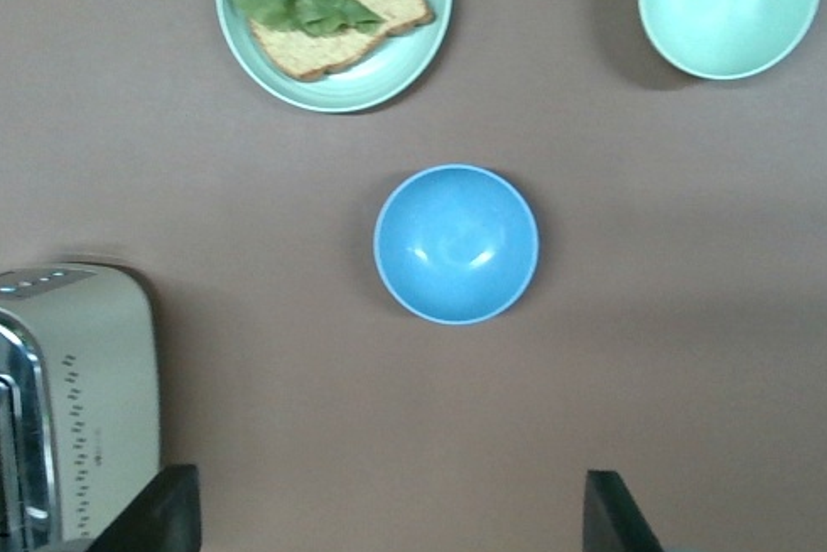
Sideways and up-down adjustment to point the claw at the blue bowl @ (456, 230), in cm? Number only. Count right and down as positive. [3.0, -5.0]
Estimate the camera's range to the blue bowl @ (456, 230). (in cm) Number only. 59.5
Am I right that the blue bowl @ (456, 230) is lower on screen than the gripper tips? no
